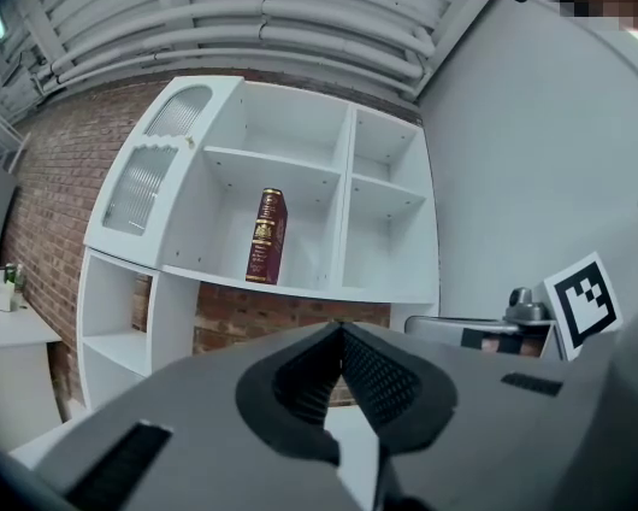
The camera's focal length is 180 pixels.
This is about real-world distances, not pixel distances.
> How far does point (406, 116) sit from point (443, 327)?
Roughly 143.6 cm.
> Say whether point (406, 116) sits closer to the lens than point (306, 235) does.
No.
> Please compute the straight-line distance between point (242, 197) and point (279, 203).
Roughly 29.3 cm.
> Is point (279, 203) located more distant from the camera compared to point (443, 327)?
Yes.
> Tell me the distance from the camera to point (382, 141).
Roughly 63.3 cm.
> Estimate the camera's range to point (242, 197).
Roughly 64.1 cm.
